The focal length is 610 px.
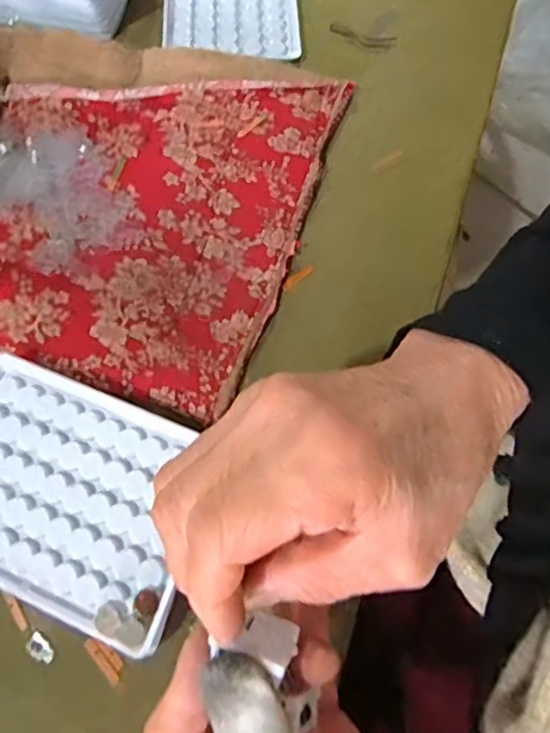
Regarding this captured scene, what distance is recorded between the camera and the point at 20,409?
30.6 centimetres

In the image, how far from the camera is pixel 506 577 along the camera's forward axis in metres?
0.326

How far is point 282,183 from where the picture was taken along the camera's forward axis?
0.358 metres

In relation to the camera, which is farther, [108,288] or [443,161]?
[443,161]

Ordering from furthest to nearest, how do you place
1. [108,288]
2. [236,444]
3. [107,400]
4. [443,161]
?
[443,161]
[108,288]
[107,400]
[236,444]

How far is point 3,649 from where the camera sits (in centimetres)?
29.8

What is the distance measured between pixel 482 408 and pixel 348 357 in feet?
0.436

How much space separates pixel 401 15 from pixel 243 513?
39.0 centimetres

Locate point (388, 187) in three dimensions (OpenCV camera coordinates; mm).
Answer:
(70, -112, 371)

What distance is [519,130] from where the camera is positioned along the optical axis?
1.296 metres

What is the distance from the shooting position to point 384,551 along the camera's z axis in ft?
0.644

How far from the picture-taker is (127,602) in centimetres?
28.2

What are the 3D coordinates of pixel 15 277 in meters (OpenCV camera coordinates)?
(-0.148, -0.051, 0.338)

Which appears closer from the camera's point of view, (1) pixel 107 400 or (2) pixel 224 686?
(2) pixel 224 686

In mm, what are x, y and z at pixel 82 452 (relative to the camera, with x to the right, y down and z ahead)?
(-94, 41, 302)

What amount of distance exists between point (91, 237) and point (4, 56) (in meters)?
0.135

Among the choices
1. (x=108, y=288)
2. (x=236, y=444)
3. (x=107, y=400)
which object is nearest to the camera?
(x=236, y=444)

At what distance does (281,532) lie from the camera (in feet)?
0.575

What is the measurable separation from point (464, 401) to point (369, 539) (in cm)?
5.4

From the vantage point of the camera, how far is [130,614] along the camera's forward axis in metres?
0.280

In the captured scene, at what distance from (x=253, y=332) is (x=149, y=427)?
0.076m

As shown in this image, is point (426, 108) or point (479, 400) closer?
point (479, 400)
